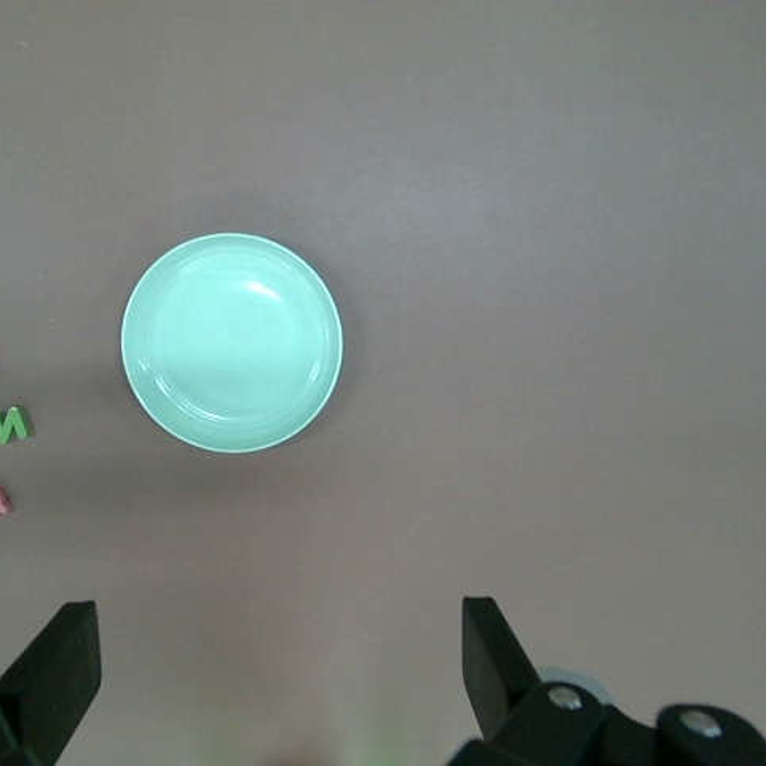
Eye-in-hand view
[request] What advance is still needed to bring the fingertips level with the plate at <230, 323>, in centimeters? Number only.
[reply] 42.2
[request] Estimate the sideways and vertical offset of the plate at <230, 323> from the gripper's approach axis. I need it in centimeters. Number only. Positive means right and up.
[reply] -6.9, 6.9
